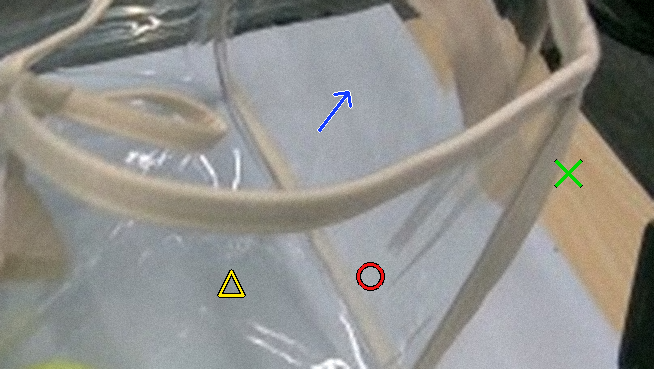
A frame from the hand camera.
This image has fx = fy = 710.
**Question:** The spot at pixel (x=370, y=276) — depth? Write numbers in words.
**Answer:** thirty-six centimetres

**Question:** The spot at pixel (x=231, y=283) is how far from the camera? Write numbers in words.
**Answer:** thirty-six centimetres

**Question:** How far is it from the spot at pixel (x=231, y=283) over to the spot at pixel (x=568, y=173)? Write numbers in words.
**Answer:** twenty-four centimetres

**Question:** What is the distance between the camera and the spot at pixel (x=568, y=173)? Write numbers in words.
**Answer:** forty-seven centimetres

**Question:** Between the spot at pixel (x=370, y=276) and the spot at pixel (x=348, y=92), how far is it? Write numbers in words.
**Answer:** thirteen centimetres

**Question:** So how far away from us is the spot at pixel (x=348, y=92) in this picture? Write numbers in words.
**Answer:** forty-four centimetres

